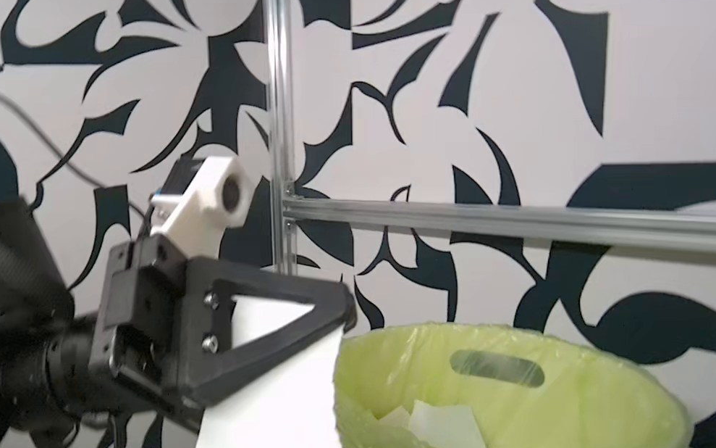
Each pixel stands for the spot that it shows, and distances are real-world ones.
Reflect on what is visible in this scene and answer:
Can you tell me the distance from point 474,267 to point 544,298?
9.0cm

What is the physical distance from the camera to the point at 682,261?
59.1 centimetres

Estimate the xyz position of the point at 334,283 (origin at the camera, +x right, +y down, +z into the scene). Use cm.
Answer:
(-1.2, 2.5, 22.0)

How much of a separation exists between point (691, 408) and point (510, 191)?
0.27m

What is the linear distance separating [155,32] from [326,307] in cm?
64.9

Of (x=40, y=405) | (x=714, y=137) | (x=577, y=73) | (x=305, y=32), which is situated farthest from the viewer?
(x=305, y=32)

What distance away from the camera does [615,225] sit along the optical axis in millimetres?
601

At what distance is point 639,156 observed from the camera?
0.60m

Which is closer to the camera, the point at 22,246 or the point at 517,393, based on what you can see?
the point at 22,246

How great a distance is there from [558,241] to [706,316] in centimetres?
14.1

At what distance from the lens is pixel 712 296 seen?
0.58 meters

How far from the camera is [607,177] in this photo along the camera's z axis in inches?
24.32

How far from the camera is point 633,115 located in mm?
597

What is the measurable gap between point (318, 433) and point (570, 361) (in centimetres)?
42.4

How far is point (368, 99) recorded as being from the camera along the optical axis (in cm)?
80.3

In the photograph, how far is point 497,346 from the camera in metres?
0.59

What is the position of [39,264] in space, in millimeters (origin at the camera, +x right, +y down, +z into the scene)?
(-166, 19, 222)

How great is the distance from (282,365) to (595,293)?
0.52 m

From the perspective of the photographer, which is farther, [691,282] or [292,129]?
[292,129]

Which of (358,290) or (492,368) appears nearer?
(492,368)

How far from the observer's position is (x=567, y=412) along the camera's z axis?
55.8cm

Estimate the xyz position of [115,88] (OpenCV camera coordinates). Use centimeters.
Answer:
(-35.6, -19.1, 66.4)

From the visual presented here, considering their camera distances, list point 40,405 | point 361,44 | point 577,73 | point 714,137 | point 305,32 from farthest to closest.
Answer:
point 305,32 > point 361,44 > point 577,73 > point 714,137 > point 40,405
